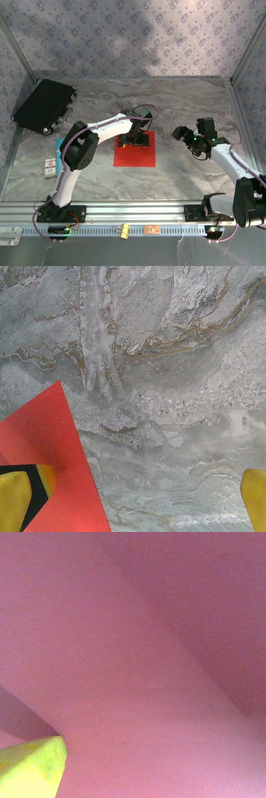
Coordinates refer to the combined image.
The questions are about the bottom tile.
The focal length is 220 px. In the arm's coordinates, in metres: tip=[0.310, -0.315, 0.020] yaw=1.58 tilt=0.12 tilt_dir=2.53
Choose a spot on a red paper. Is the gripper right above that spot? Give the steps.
Red paper: at (151, 653)
Where the gripper would land: (167, 742)
Offset right in the picture ≈ -0.006 m
Offset up in the picture ≈ 0.041 m
Picture right, in the arm's axes = (cos(yaw), sin(yaw)) = (cos(1.58), sin(1.58)) = (-0.009, 1.000)
Picture up, in the arm's axes = (-sin(yaw), cos(yaw)) = (-1.000, -0.009)
Move = offset right · picture right + offset up · picture up = -0.006 · (-0.009, 1.000) + 0.041 · (-1.000, -0.009) = (-0.041, -0.006) m
Target = tip + move = (0.310, -0.315) + (-0.041, -0.006) = (0.269, -0.321) m
Length of the move = √((-0.041)² + (-0.006)²) = 0.041 m
Lined up (within 0.02 m)? 0.041 ≥ 0.02, so no
